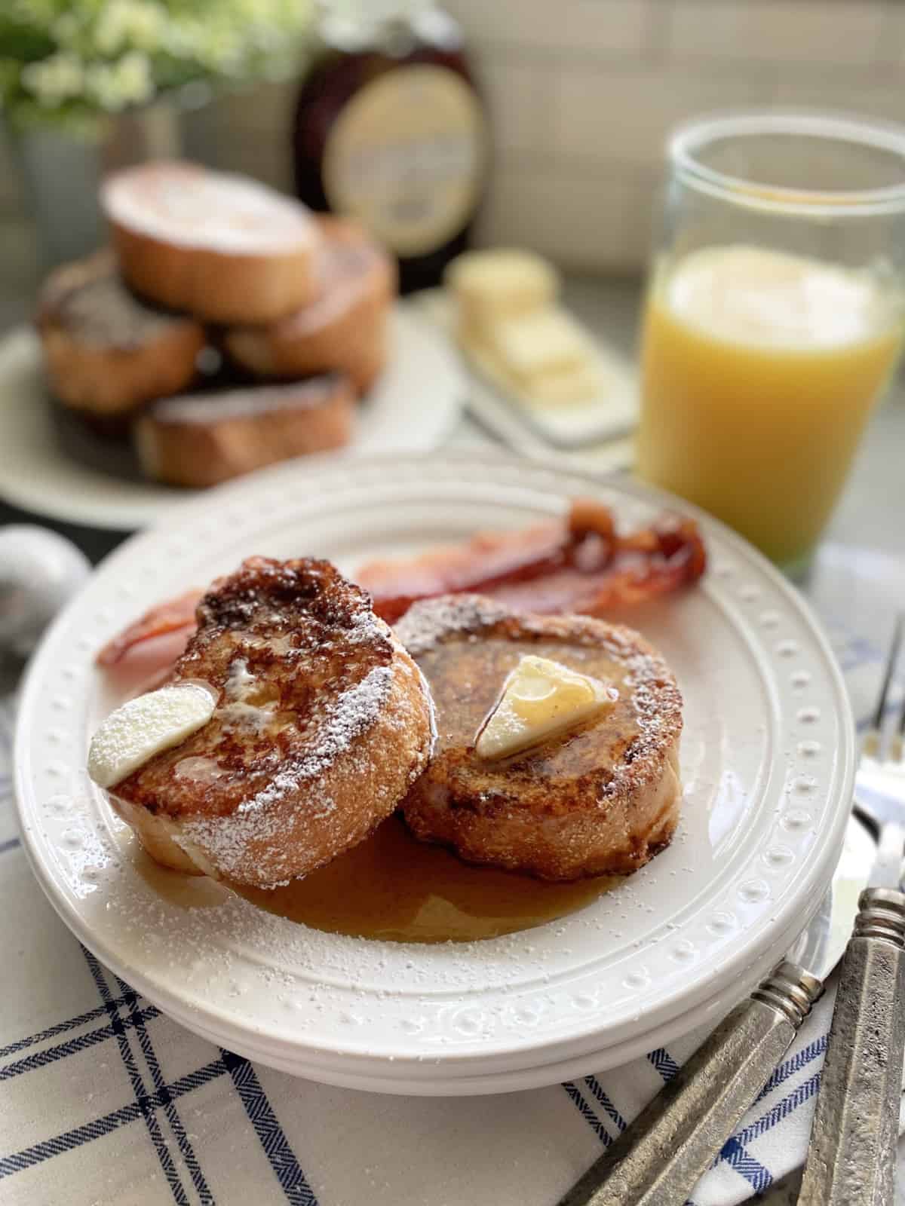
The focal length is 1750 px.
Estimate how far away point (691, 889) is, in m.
0.449
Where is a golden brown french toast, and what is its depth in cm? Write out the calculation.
Position in the image: (283, 729)
Edge pixels: (208, 873), (355, 586)
Span in the image = √((355 − 208)² + (873 − 586)²) = 322 px
Real span ≈ 8.3 cm
Depth = focal length × real span ÷ span in the image = 1750 × 8.3 ÷ 322 = 45.1 cm
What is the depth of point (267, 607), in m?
0.486
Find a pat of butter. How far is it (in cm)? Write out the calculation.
Position in the image: (540, 705)
Edge pixels: (474, 745), (597, 679)
Span in the image = √((597 − 474)² + (745 − 679)²) = 140 px
Real span ≈ 3.7 cm
Depth = focal length × real span ÷ span in the image = 1750 × 3.7 ÷ 140 = 46.2 cm
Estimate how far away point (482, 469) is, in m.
0.609
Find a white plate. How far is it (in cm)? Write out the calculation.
Position in the image: (498, 980)
Edge pixels: (22, 805), (842, 817)
Span in the image = √((842 − 22)² + (817 − 805)²) = 820 px
Real span ≈ 21.2 cm
Depth = focal length × real span ÷ span in the image = 1750 × 21.2 ÷ 820 = 45.2 cm
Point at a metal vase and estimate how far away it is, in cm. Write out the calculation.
Position in the image: (84, 172)
Edge pixels: (34, 221), (164, 102)
Span in the image = √((164 − 34)² + (221 − 102)²) = 176 px
Real span ≈ 7.7 cm
Depth = focal length × real span ÷ span in the image = 1750 × 7.7 ÷ 176 = 76.6 cm
